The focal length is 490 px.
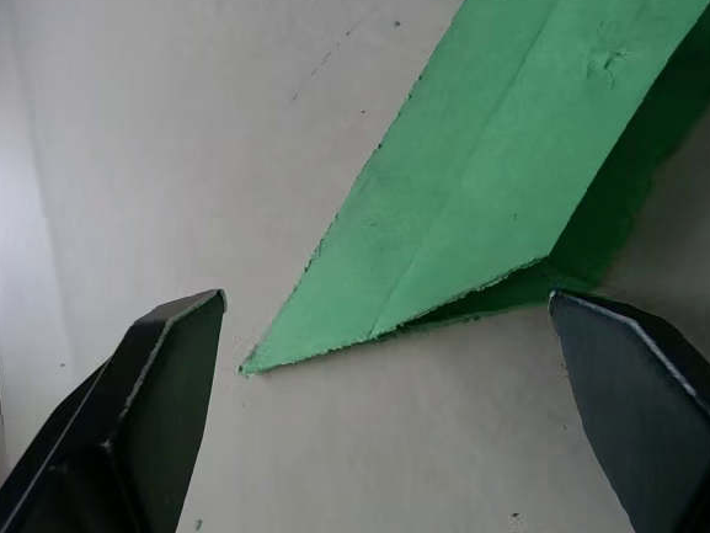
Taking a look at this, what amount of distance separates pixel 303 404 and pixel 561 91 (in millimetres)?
99

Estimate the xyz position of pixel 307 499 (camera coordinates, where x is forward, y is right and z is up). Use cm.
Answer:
(12.4, -1.2, -6.0)

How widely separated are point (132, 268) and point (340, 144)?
3.99 inches

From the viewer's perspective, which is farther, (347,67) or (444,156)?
(347,67)

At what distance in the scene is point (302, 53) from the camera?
0.168 m

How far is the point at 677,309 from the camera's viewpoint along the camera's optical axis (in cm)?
9.2

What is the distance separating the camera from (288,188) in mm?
157

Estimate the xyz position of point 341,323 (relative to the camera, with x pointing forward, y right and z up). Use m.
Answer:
(0.133, -0.004, -0.016)

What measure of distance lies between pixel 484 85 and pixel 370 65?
0.138ft

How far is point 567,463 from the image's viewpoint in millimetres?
95

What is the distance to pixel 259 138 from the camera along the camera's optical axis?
0.170m

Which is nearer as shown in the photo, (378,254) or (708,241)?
(708,241)

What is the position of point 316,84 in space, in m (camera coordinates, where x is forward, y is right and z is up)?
(0.160, -0.013, 0.060)

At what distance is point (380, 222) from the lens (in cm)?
13.2

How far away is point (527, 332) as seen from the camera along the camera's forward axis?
107 millimetres

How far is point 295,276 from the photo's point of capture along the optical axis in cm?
14.7

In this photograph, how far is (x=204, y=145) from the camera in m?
0.186

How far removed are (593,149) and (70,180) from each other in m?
0.229

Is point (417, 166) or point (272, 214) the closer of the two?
point (417, 166)

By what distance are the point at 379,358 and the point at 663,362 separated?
70 millimetres

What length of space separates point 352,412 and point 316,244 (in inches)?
1.97

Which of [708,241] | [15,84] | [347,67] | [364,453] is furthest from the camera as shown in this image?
[15,84]

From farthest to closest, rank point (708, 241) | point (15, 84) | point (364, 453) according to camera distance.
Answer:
point (15, 84)
point (364, 453)
point (708, 241)
